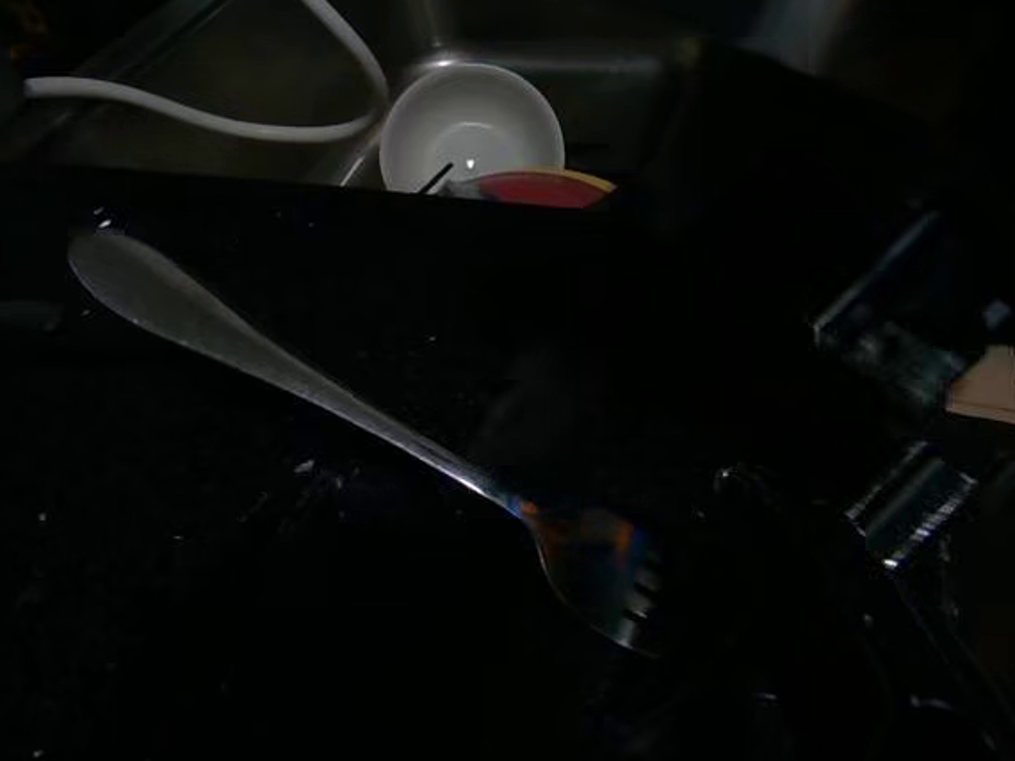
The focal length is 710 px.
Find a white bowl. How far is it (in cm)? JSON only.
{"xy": [476, 118], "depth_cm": 59.3}
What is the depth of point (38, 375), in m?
0.226
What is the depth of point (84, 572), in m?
0.173
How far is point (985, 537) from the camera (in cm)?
9.7
